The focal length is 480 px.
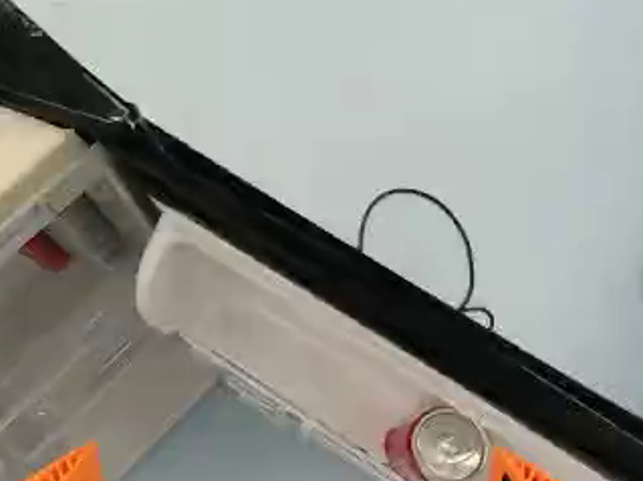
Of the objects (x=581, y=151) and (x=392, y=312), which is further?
(x=581, y=151)

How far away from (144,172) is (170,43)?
1197 millimetres

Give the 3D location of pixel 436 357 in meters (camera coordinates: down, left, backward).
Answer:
(0.070, -0.069, -0.285)

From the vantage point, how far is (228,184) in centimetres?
31.4

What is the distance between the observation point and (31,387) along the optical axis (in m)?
0.673

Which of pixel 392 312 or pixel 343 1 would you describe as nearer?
pixel 392 312

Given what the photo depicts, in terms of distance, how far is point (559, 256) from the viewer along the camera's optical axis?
120.2 cm

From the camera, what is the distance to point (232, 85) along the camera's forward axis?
1341 millimetres

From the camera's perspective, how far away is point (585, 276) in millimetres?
1185

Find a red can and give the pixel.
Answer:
[448, 443]

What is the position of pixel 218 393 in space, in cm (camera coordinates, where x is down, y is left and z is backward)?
(33.1, 22.4, -99.5)

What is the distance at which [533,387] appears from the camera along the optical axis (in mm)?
279

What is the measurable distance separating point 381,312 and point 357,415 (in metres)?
0.157

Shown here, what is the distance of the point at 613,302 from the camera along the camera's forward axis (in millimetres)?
1161

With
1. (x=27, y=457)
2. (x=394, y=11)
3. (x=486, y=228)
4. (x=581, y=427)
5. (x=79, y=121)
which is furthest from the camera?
(x=394, y=11)

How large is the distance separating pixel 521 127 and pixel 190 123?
83.3 cm

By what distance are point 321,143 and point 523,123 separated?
0.515 metres

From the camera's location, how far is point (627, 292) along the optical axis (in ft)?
3.850
